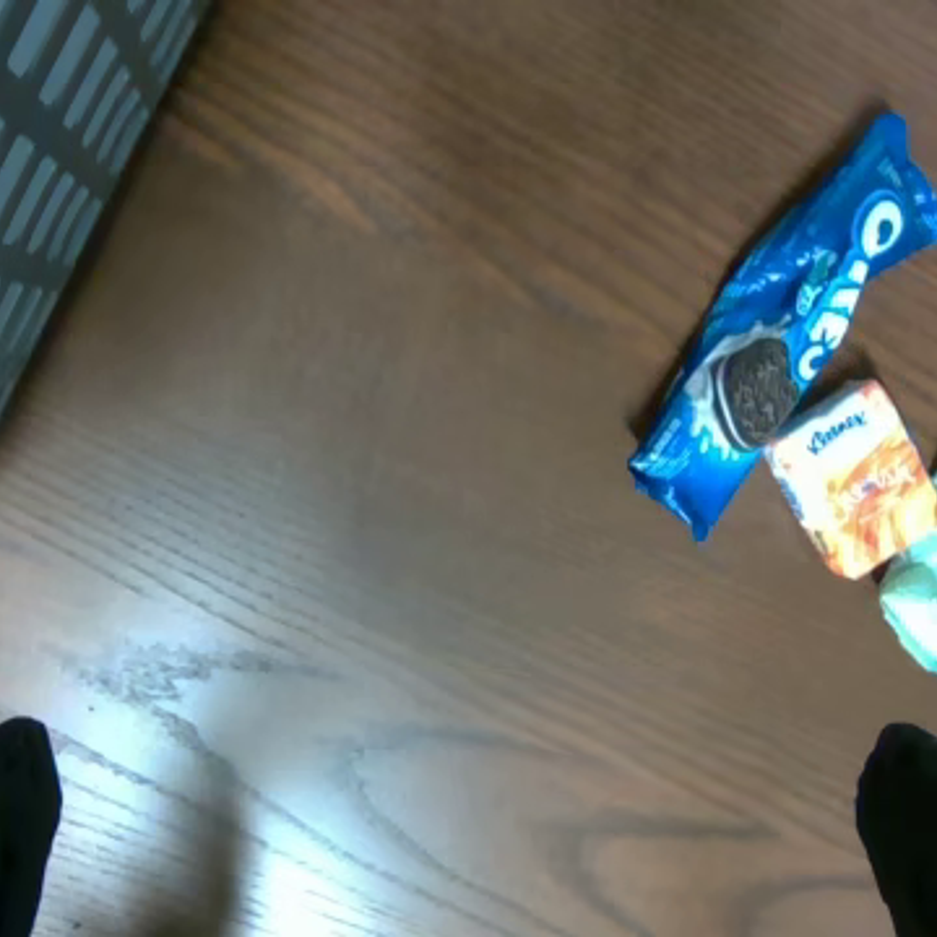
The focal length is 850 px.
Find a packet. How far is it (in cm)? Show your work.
Location: (873, 217)
Edge pixels: (649, 493), (913, 165)
Span in pixels = √((913 − 649)² + (493 − 165)²) = 421 px
Real span ≈ 17.4 cm
Depth = focal length × real span ÷ span in pixels = 850 × 17.4 ÷ 421 = 35.1 cm
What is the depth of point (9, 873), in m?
0.091
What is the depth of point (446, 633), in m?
0.377
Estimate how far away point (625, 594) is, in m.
0.385
